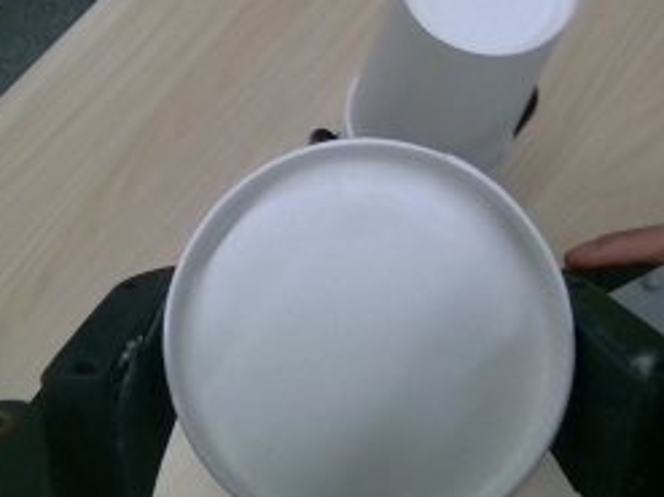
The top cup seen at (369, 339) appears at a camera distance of 3.4 inches.
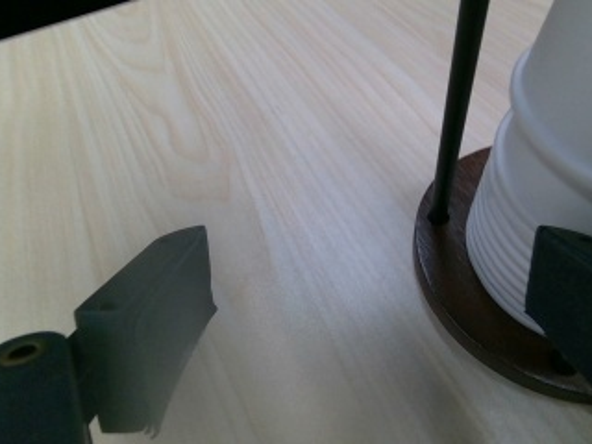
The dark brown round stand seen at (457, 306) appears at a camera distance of 5.3 inches.
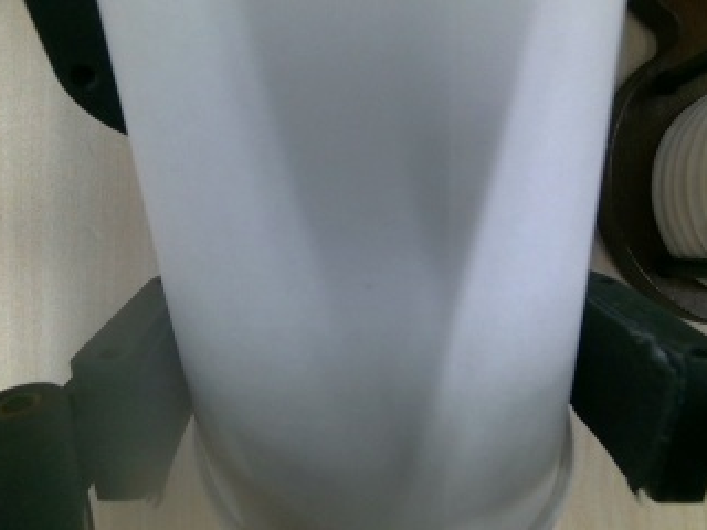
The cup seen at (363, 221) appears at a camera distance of 2.1 inches.
